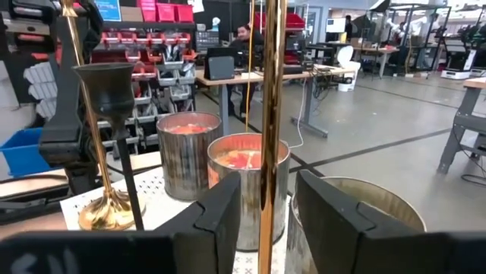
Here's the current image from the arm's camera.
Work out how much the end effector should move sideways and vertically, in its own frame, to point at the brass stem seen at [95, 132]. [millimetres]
left by 152 millimetres / down by 20 millimetres
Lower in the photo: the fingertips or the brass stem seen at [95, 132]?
the fingertips
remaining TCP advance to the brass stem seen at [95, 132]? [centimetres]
around 12.3 centimetres
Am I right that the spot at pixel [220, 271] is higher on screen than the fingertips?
no
